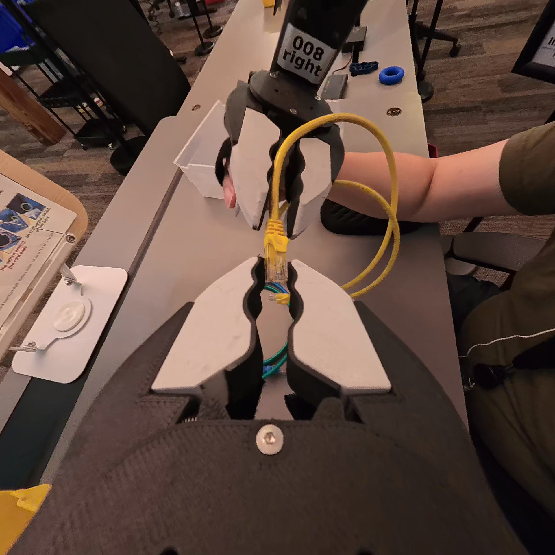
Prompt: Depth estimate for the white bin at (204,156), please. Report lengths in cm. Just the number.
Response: 53.4

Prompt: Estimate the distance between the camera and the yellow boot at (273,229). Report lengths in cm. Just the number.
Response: 13.5

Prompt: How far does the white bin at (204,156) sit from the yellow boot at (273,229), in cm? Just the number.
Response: 49.9

